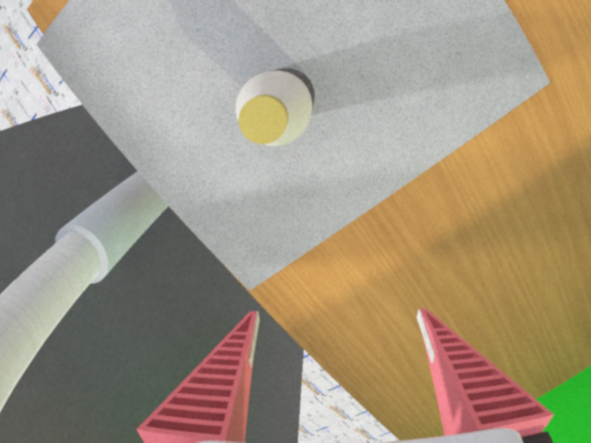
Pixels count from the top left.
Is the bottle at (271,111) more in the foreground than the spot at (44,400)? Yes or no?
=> yes
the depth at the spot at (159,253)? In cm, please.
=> Maybe 88.8 centimetres.
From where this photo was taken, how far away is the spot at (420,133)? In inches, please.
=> I'd say 15.5 inches.
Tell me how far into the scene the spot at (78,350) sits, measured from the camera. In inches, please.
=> Depth: 21.6 inches.
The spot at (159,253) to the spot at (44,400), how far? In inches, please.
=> Estimated: 19.0 inches.
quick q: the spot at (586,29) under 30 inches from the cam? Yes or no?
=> yes
